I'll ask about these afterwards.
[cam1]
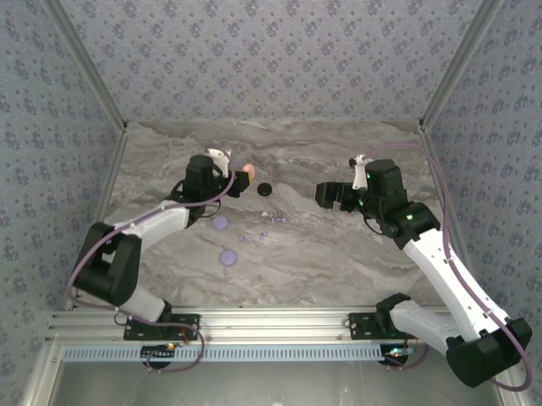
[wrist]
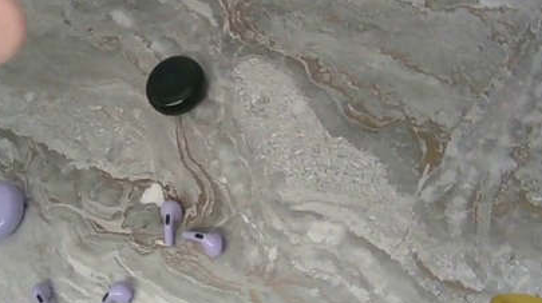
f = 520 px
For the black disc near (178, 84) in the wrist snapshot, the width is 5.0 cm.
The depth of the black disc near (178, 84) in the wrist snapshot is 40.1 cm.
